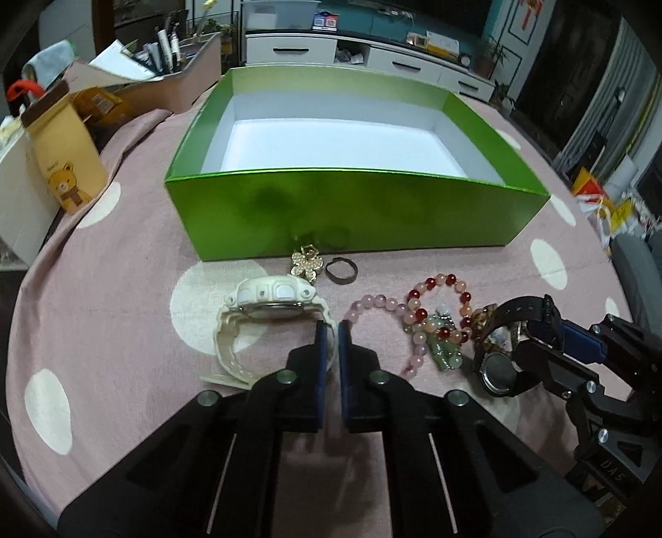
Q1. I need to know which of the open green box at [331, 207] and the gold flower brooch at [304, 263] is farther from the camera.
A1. The gold flower brooch

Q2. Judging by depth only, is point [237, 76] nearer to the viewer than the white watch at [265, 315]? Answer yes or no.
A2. No

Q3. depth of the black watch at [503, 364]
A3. Approx. 0.131 m

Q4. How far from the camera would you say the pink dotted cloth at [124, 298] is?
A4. Approx. 0.135 m

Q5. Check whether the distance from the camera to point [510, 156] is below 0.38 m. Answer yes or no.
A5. Yes

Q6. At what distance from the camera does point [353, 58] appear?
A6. Approx. 1.377 m

